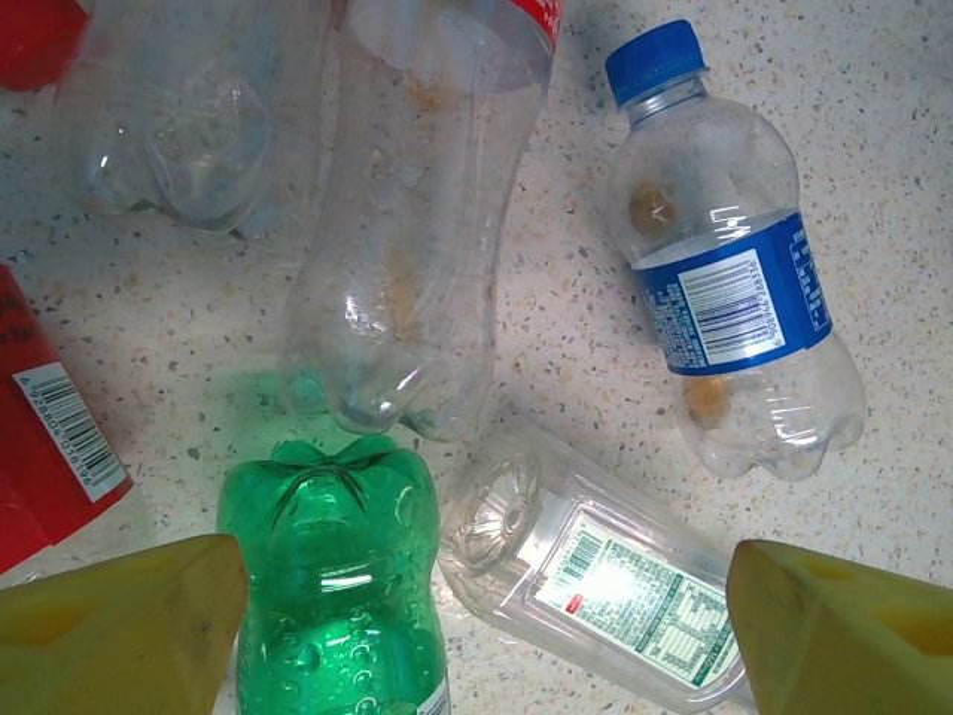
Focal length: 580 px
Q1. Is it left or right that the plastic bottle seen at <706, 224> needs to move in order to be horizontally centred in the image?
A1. Left.

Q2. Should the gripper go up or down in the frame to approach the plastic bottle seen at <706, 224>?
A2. Up.

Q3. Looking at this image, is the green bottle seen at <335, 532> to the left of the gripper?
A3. Yes.

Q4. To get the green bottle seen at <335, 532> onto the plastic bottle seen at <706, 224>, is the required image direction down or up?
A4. Up.

